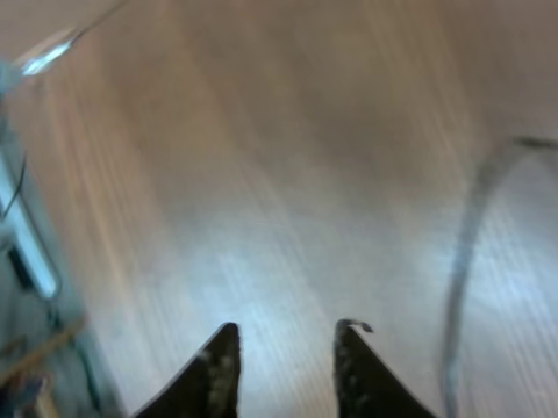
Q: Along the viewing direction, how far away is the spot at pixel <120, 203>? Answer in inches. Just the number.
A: 15.2
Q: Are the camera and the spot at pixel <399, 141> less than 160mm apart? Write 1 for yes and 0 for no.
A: 0
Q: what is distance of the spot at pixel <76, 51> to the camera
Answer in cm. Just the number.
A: 38.4
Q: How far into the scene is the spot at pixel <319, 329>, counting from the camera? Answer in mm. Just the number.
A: 329
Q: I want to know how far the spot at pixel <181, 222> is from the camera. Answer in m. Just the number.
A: 0.364
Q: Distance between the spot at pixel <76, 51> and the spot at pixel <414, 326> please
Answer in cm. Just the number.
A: 41.1
